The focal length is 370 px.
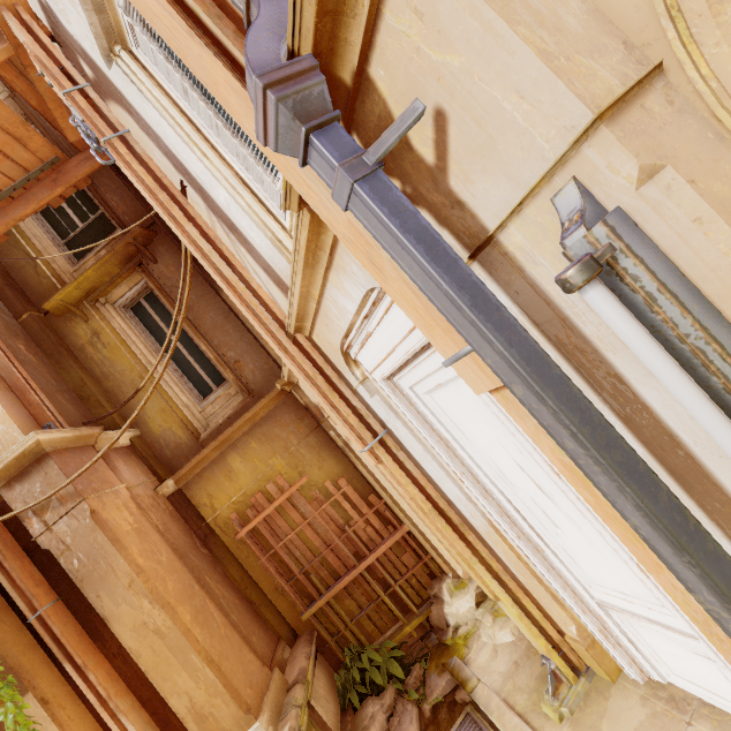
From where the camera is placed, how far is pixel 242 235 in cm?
417

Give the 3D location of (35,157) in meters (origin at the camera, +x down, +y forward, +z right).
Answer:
(-3.28, 5.86, -5.22)

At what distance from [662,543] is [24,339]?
836 centimetres

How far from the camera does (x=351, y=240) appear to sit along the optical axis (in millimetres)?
1642

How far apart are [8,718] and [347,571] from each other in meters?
4.03

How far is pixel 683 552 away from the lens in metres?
1.07

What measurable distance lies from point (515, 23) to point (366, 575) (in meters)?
6.45

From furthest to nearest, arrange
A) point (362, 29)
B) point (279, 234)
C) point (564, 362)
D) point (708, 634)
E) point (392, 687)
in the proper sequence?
point (392, 687), point (279, 234), point (708, 634), point (564, 362), point (362, 29)

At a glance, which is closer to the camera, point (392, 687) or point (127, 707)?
point (127, 707)

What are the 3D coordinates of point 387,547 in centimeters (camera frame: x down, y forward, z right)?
(286, 580, 35)

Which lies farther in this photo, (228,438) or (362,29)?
(228,438)

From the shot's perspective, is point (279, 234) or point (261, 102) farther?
point (279, 234)

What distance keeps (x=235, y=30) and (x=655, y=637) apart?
15.4 feet

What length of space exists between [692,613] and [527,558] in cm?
203

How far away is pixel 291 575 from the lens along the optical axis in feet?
19.7

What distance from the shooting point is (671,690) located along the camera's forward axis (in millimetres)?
3040

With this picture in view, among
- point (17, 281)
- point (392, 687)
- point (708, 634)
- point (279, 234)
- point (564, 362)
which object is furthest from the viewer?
point (17, 281)

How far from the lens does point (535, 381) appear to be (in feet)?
3.63

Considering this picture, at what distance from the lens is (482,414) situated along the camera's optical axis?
274 centimetres

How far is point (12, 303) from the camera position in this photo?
638 centimetres

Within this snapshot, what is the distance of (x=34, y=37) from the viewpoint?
172 inches

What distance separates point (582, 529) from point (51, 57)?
7.29 m

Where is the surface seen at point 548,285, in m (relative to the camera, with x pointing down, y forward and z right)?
(-0.27, 1.26, 0.62)
